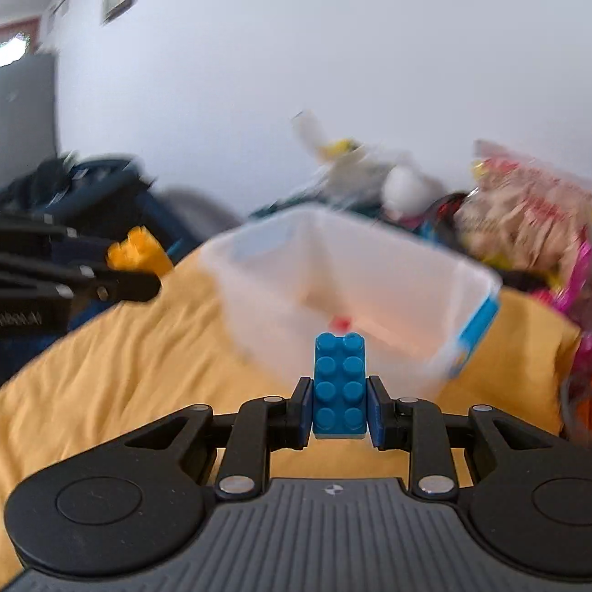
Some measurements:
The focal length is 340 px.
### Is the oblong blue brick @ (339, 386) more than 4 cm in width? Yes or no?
No

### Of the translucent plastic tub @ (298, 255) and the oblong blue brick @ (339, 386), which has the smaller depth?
The oblong blue brick

